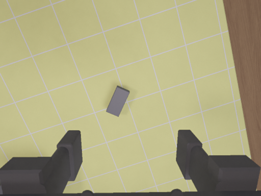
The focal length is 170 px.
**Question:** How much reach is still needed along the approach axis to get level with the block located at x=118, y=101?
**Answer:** 4.5 inches ahead.

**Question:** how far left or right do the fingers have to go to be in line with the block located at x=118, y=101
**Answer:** Approximately 0.5 inches left.

